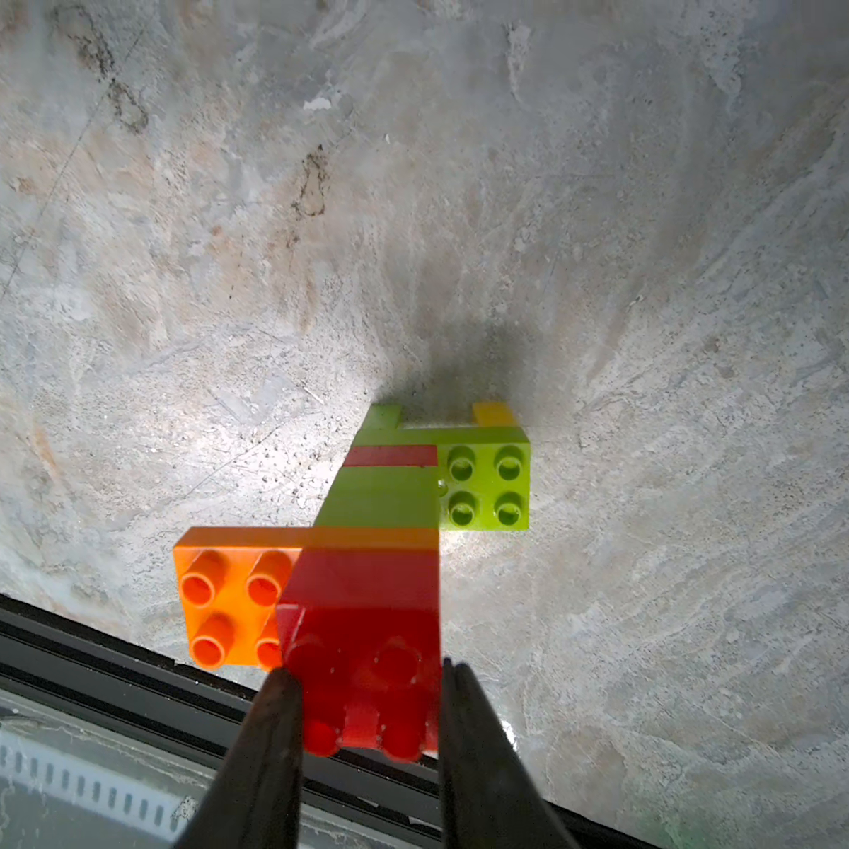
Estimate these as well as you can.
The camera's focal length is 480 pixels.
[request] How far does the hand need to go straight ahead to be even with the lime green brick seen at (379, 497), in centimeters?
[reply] 5.0
